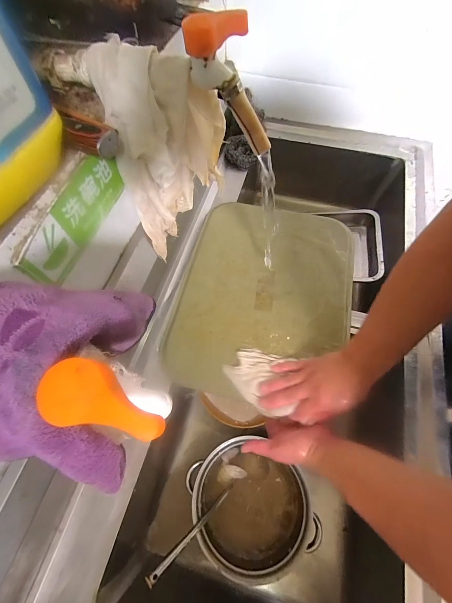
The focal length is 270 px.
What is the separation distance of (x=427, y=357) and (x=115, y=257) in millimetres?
582

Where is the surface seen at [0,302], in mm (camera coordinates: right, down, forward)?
(-132, 0, 156)

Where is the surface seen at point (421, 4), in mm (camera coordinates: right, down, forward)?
(554, -842, 745)

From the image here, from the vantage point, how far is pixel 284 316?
0.525 metres

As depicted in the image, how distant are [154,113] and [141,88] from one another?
0.079ft

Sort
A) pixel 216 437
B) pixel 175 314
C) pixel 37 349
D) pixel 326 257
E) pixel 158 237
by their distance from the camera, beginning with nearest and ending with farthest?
1. pixel 37 349
2. pixel 158 237
3. pixel 175 314
4. pixel 326 257
5. pixel 216 437

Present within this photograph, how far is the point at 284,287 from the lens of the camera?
554 millimetres

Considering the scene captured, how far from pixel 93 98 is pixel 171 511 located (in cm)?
72.9

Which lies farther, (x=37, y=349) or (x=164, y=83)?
(x=164, y=83)

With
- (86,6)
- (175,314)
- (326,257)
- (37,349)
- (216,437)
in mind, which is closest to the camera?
(37,349)

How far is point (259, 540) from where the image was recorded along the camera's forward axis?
522 mm

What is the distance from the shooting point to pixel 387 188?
30.46 inches

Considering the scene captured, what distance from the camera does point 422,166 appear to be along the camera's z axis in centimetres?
71.2

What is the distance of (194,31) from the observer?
235 millimetres

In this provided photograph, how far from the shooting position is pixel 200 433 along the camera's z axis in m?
0.657

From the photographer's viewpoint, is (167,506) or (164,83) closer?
(164,83)

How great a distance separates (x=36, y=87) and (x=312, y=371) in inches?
18.61

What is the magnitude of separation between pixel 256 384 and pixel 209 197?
493 millimetres

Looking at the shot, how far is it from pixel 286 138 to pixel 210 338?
2.260 feet

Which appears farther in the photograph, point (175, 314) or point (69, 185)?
point (175, 314)

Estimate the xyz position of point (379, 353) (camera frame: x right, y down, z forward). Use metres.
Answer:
(0.224, 0.076, 0.387)

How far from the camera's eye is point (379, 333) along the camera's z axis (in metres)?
0.383

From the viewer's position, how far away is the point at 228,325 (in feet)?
1.690
